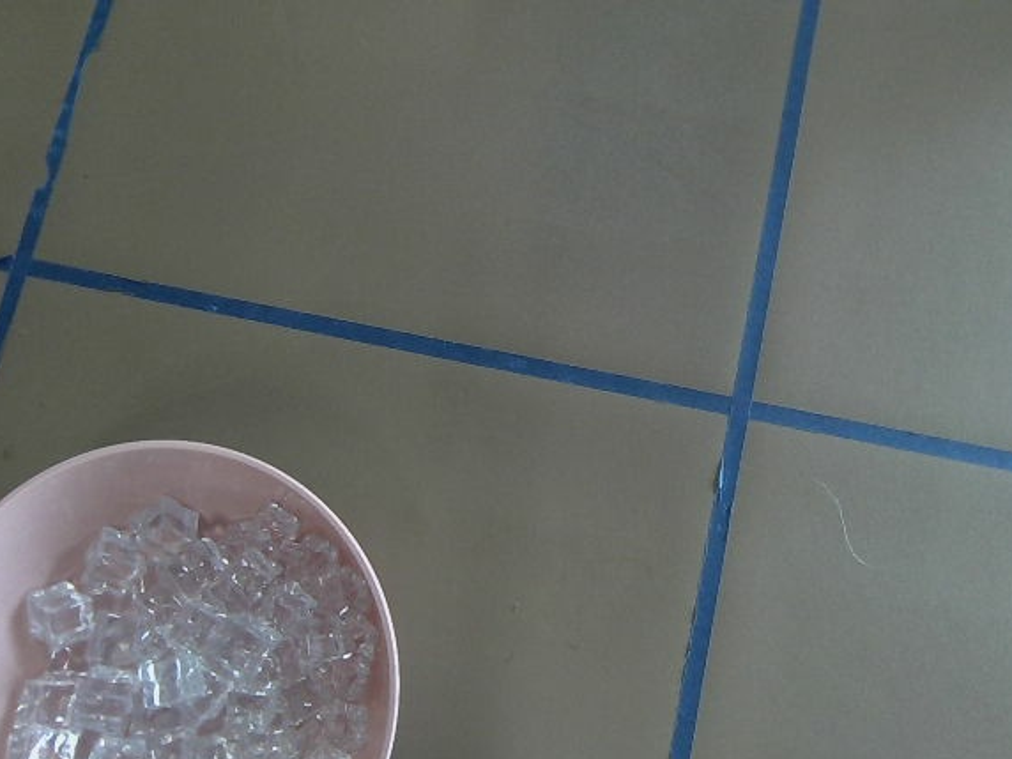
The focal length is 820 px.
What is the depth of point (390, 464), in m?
0.435
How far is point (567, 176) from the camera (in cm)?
45.8
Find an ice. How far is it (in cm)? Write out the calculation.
Position in the image: (57, 609)
Edges: (28, 625), (90, 605)
Apparent size = sqrt((90 - 28)^2 + (625 - 605)^2) = 65 px
Actual size ≈ 2.9 cm
Distance = focal length * actual size / apparent size = 820 * 2.9 / 65 = 36.6 cm
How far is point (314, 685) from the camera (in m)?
0.379
